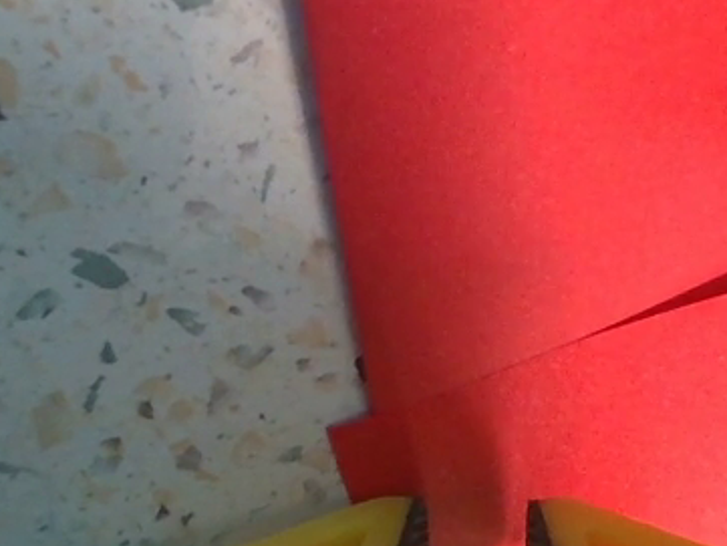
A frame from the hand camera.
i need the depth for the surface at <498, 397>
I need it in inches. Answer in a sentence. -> From the lens, the surface at <498, 397> is about 3.6 in away.
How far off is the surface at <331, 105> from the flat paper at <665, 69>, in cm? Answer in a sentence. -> A straight line from the flat paper at <665, 69> to the surface at <331, 105> would be 3.9 cm long.
